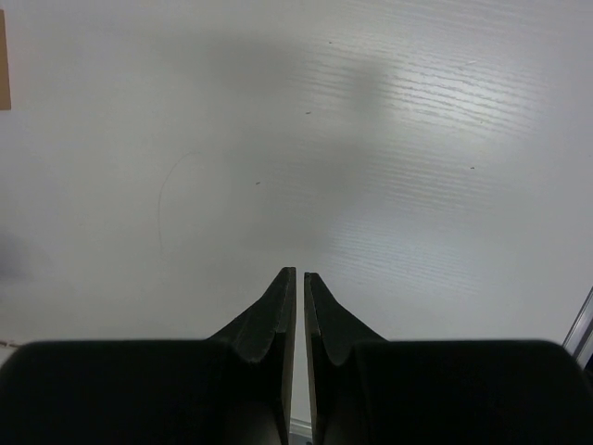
<question>How far is the surface at (255, 288) from me, looking through this camera? In centimeters, please. Format: JSON</question>
<answer>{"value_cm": 32.3}</answer>
<question>Which sits in front relative to the camera, the surface at (384, 128) or the surface at (420, 336)? Format: JSON</question>
<answer>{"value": "surface at (384, 128)"}</answer>
<question>is the surface at (216, 93) closer than 20 cm to the camera
Format: JSON</question>
<answer>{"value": false}</answer>
<question>Between the surface at (384, 128) and the surface at (216, 93), what's the distance? In centimeters, please. Format: JSON</question>
<answer>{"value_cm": 12.6}</answer>
<question>Looking at this photo, what's the depth of the surface at (111, 122)? In centimeters, please. Format: JSON</question>
<answer>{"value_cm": 29.1}</answer>
<question>The surface at (258, 32) vs the surface at (66, 216): is the first one farther from the camera? Format: JSON</question>
<answer>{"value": false}</answer>
<question>From the surface at (258, 32), how far is the surface at (111, 122)? In centimeters, please. Format: JSON</question>
<answer>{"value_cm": 13.9}</answer>
<question>Estimate the true distance between the surface at (420, 336) and the surface at (66, 216). In centimeters, please. Format: JSON</question>
<answer>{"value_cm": 33.4}</answer>
